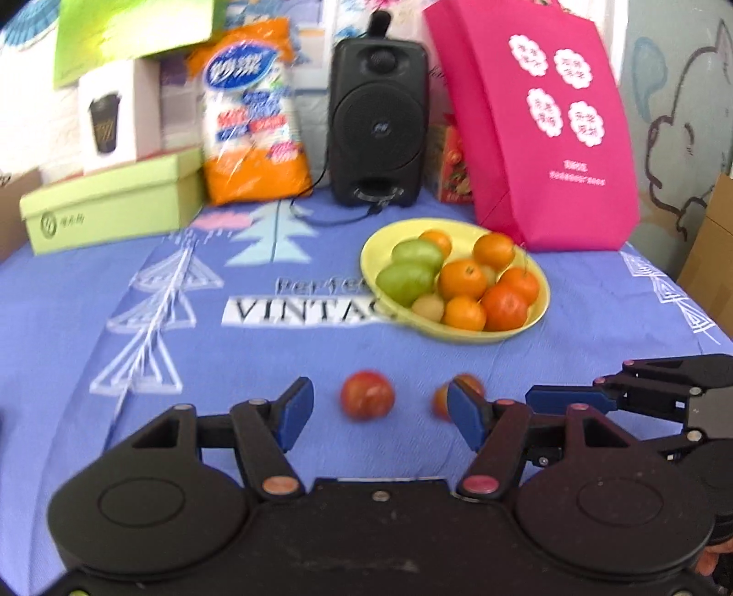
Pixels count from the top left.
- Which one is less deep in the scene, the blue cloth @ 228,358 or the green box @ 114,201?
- the blue cloth
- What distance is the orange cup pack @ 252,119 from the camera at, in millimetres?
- about 385mm
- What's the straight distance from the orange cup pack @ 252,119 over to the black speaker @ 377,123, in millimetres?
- about 168mm
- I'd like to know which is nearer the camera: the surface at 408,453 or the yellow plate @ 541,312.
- the surface at 408,453
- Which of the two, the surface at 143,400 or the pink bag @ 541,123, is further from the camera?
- the pink bag @ 541,123
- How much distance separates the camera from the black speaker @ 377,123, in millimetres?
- about 384mm
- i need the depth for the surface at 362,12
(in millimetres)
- about 380mm
